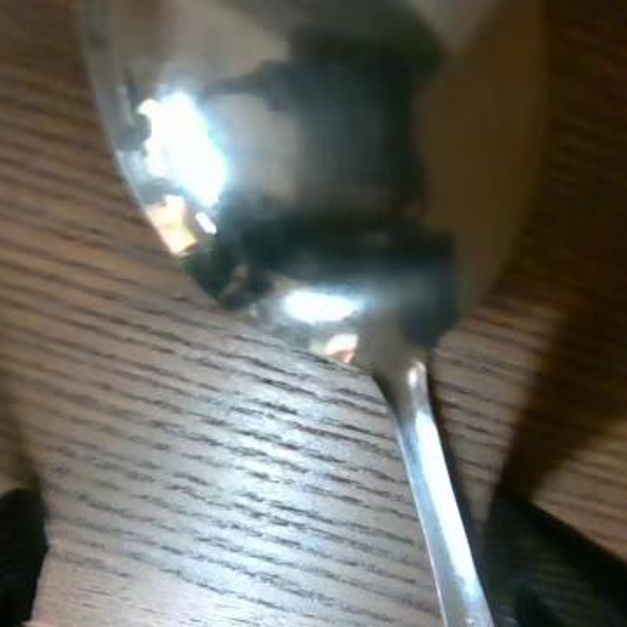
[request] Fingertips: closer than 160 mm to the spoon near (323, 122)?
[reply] yep
